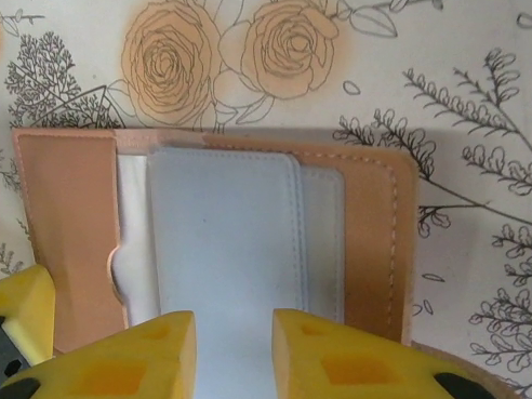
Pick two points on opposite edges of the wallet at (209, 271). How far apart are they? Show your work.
True size ≈ 6.7 cm
Opposite edges: (206, 350), (216, 134)
Size in pixels = √((216 - 206)² + (350 - 134)²) = 216 px
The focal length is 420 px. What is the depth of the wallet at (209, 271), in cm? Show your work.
Depth = focal length · true size / size in pixels = 420 · 6.7 / 216 = 13.0 cm
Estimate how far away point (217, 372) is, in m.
0.13
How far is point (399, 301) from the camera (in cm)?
9.4
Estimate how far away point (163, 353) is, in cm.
7.1
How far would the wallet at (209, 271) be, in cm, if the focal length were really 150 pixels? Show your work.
Depth = focal length · true size / size in pixels = 150 · 6.7 / 216 = 4.7 cm
